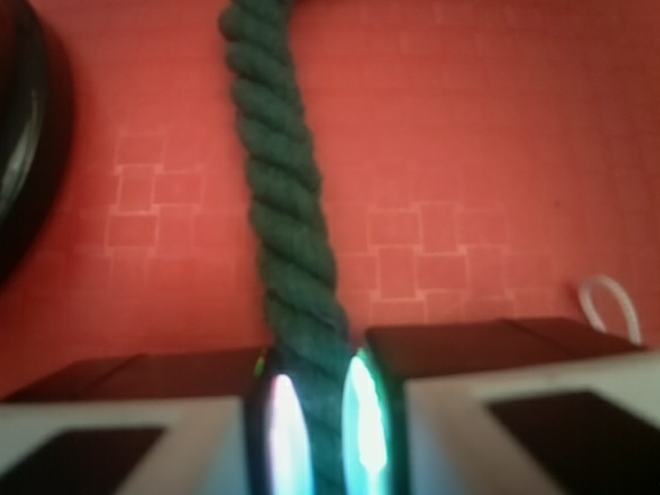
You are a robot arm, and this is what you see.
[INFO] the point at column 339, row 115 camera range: 0.074 m
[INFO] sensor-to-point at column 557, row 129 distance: 0.076 m
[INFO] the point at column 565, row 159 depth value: 0.075 m
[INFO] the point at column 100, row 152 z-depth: 0.071 m
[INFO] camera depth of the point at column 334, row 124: 0.074 m
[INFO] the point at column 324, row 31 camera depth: 0.077 m
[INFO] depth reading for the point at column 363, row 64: 0.076 m
